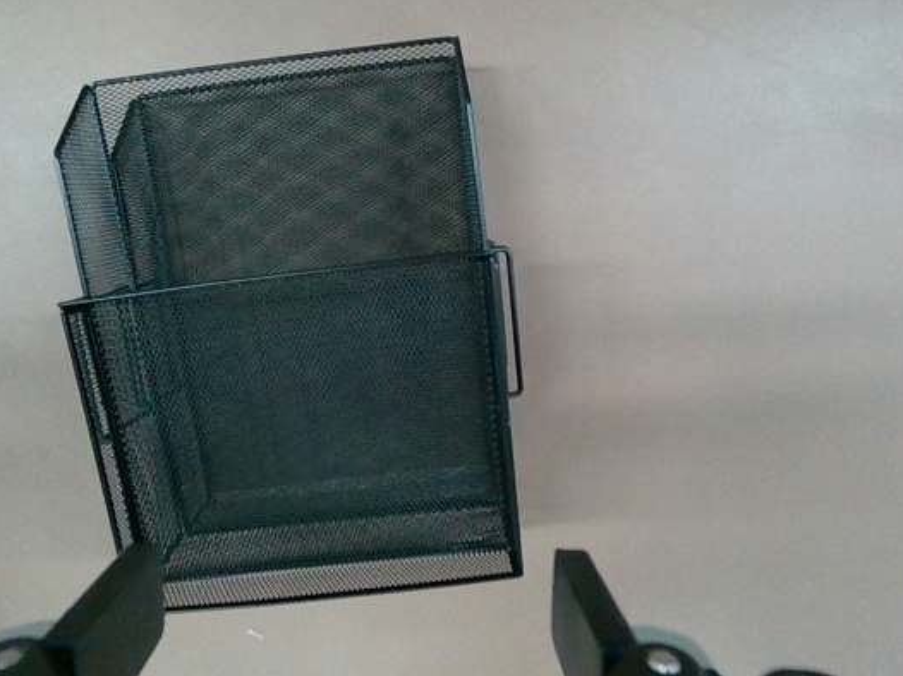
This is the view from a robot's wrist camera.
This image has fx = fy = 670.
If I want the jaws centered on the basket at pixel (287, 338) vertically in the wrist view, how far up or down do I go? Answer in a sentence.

Viewed through the wrist-mounted camera, the basket is displaced vertically from the gripper's boresight by 0.6 cm up.

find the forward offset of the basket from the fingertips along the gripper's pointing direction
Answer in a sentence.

Ignoring sideways offset, the basket is ahead of the fingertips along the gripper's pointing direction by 36.3 cm.

